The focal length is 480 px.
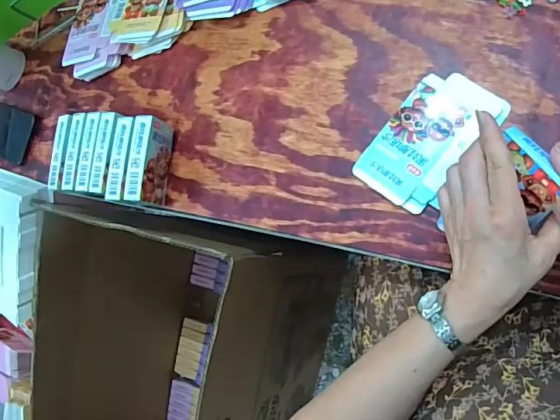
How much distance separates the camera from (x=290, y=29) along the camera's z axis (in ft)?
1.746

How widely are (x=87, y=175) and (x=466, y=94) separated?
0.421m

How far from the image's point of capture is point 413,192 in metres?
0.454

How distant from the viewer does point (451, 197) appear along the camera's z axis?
1.165 feet

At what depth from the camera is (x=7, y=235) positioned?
609 mm

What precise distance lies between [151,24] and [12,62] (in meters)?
0.329

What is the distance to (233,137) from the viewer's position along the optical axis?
1.770ft

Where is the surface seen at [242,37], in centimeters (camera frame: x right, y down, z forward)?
(-5.4, -20.8, 55.3)

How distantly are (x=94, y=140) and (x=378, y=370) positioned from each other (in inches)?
16.02

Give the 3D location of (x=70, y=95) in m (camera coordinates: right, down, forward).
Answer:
(-0.315, -0.175, 0.644)

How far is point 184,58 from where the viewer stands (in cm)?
57.8

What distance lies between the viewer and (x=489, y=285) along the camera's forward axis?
0.315 m

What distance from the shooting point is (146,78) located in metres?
0.594

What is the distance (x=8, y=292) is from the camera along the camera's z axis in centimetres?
61.8

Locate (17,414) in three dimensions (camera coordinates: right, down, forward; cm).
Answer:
(-45.3, 29.4, 64.7)
